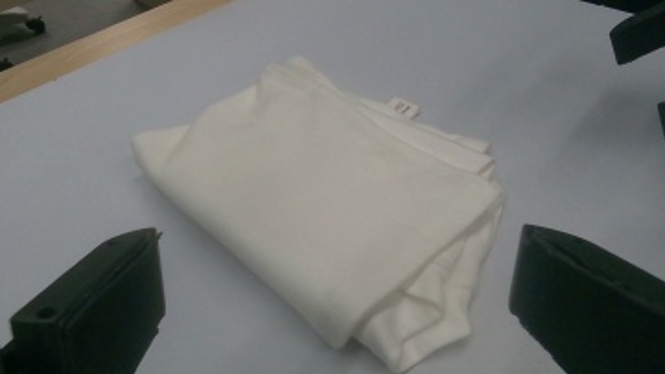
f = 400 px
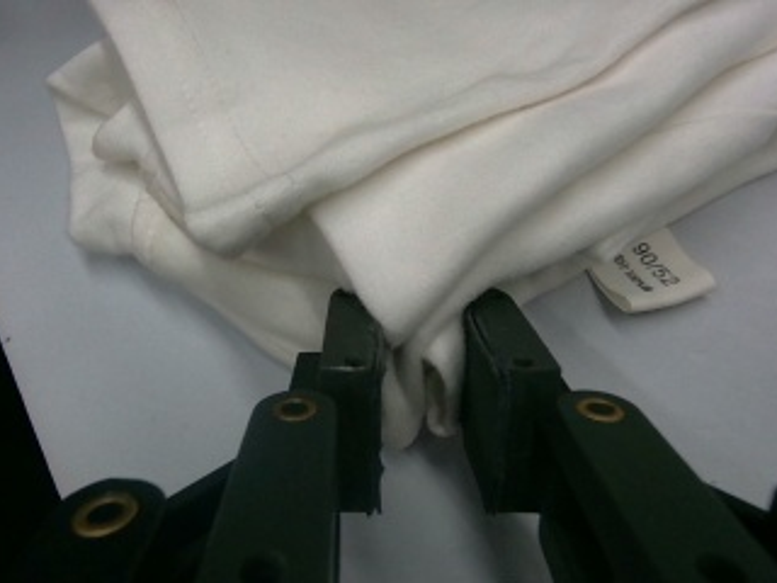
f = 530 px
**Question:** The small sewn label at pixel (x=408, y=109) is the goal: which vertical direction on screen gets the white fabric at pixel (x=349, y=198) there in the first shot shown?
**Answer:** up

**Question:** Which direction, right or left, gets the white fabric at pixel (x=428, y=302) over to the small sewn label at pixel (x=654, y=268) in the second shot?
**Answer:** right

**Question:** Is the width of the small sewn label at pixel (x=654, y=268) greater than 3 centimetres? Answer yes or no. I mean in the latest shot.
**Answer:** no

